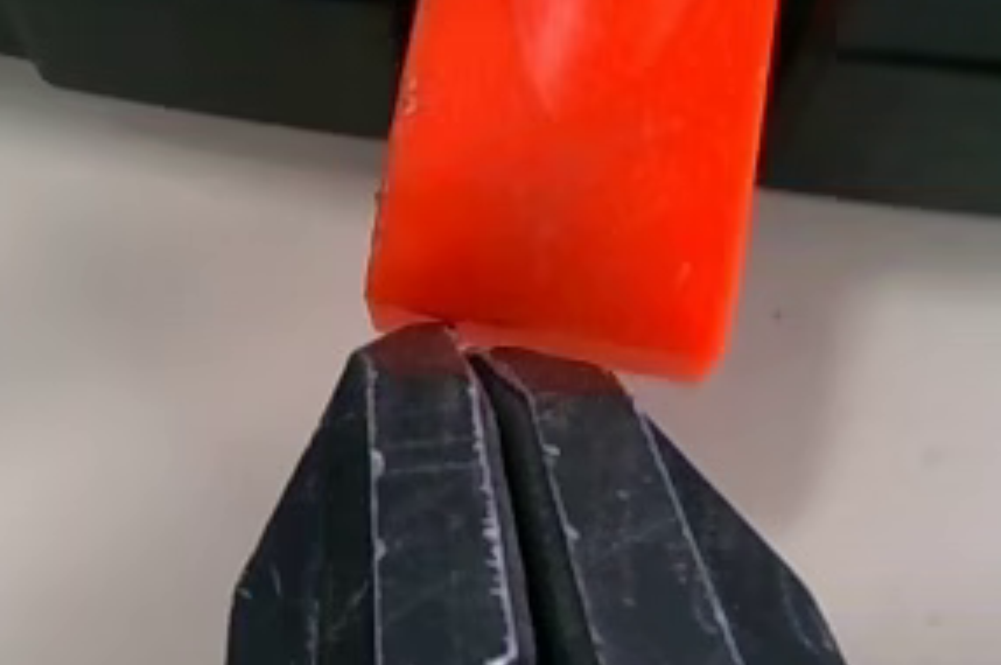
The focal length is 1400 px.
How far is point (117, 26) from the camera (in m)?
0.14
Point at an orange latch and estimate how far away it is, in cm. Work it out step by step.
Position in the image: (579, 120)
Edges: (402, 57), (765, 117)
Apparent size = √((765 - 402)² + (117 - 57)²) = 368 px
Physical size ≈ 2.8 cm
Depth = focal length · physical size / apparent size = 1400 · 2.8 / 368 = 10.7 cm
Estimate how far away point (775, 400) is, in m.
0.14
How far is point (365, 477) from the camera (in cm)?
7.3
